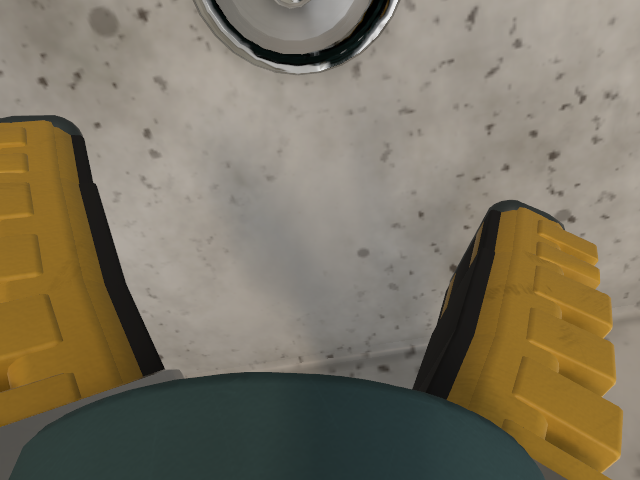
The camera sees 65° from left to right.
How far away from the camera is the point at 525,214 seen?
4.49 inches

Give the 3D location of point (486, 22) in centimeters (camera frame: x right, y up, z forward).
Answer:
(7.2, 9.5, 22.0)

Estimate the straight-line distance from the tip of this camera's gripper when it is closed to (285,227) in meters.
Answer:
0.17

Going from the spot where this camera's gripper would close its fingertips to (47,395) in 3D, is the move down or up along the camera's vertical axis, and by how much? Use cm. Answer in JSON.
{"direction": "down", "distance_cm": 2.0}

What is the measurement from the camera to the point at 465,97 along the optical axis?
0.792 ft

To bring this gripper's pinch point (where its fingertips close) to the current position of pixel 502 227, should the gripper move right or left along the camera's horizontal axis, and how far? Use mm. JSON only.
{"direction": "right", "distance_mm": 48}

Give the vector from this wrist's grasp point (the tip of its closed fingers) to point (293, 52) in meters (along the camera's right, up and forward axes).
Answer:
(-0.004, 0.080, 0.103)

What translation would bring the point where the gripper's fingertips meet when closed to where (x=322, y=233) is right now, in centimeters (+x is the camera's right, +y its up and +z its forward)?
(0.9, 0.1, 17.4)

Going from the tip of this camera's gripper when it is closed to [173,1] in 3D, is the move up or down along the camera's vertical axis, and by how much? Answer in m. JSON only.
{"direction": "up", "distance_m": 0.097}

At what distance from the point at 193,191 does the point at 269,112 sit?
63mm

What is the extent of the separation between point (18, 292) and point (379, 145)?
20.9 cm

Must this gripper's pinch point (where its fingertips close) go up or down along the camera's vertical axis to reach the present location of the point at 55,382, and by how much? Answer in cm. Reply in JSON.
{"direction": "down", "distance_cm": 1.9}

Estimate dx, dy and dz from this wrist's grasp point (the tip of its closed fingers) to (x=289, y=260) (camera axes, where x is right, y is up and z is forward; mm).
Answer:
(-11, -15, 186)

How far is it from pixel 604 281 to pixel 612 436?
0.29 metres

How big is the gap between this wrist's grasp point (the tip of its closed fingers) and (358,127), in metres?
0.14

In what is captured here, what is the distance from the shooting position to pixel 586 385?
0.269 ft

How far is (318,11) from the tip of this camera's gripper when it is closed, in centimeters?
12.8

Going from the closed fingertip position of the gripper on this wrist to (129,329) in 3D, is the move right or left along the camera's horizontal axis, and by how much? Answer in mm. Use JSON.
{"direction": "left", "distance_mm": 19}

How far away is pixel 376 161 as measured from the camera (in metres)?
0.26

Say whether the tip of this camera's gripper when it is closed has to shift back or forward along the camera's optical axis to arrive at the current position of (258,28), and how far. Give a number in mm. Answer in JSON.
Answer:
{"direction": "forward", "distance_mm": 94}
